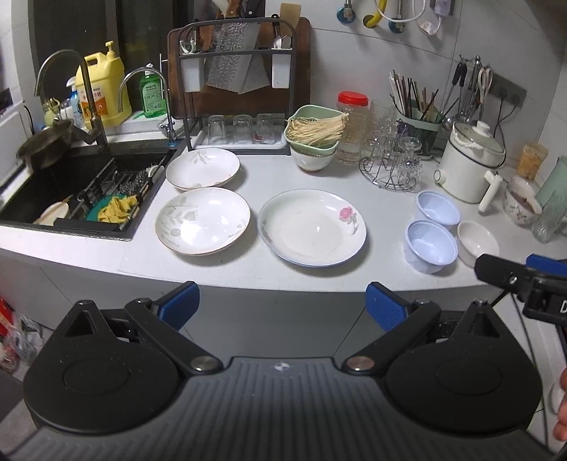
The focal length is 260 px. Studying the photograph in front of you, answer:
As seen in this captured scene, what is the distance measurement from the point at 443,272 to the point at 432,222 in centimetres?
10.5

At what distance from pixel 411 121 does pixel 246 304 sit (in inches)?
26.00

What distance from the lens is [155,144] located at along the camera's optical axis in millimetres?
769

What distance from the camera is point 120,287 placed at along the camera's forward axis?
1.439 feet

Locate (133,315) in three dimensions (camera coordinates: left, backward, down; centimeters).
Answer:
(5.3, -7.8, 3.2)

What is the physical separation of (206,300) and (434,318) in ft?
1.380

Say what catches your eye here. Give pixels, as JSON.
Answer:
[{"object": "sink", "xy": [82, 184]}]

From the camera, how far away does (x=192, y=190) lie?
21.02 inches

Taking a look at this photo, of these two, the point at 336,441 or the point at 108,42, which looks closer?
the point at 336,441

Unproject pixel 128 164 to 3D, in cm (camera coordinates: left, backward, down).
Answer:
(51.0, -75.2, -19.4)

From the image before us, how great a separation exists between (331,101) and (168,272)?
66.9 centimetres

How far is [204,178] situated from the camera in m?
0.624

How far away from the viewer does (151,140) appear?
30.93 inches

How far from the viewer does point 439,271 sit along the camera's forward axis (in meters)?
0.447

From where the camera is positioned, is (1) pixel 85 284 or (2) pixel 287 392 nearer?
(2) pixel 287 392

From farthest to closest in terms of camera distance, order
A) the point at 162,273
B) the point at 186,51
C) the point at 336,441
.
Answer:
1. the point at 186,51
2. the point at 162,273
3. the point at 336,441

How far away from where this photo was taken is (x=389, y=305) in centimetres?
11.2

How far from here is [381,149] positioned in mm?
651
